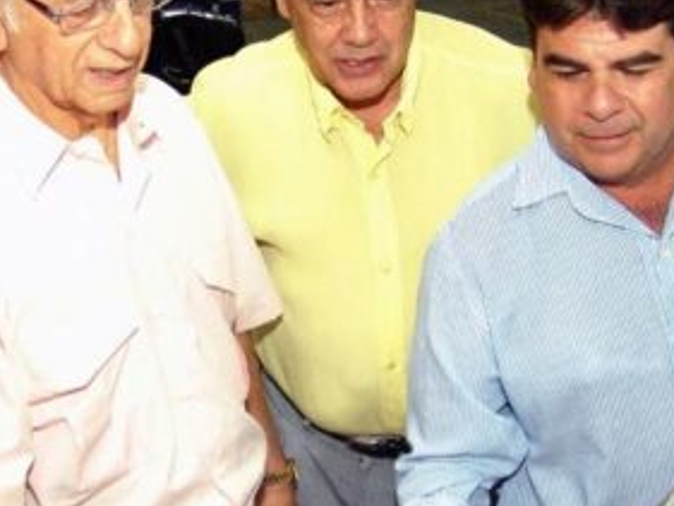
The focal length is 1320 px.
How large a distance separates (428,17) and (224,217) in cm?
59

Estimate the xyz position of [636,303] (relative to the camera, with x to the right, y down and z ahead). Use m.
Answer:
(0.34, 0.06, 1.53)

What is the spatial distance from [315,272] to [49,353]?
1.84 feet

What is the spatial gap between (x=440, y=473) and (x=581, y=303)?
252mm

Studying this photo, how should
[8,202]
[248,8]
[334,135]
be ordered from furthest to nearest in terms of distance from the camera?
[248,8] > [334,135] > [8,202]

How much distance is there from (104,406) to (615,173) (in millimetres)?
636

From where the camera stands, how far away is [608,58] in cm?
151

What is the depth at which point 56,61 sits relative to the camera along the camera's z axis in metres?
1.50

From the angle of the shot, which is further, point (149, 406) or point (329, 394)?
point (329, 394)

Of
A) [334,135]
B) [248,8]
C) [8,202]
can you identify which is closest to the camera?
[8,202]

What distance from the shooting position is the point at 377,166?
1934 mm

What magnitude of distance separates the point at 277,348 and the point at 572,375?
0.60 meters

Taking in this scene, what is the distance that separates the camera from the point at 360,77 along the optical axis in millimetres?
1886

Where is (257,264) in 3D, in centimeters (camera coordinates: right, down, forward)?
(-11, 2, 181)

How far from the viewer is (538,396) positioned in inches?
60.2

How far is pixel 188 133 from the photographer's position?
5.75 ft

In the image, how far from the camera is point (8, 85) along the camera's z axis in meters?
1.54

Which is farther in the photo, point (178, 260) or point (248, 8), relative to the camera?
point (248, 8)

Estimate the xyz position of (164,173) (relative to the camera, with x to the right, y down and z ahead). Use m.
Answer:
(-0.22, -0.10, 1.67)

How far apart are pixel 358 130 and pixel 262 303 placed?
0.30 metres

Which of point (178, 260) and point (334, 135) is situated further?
point (334, 135)

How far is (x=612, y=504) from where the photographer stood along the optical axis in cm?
155

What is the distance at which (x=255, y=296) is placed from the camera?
1812 mm
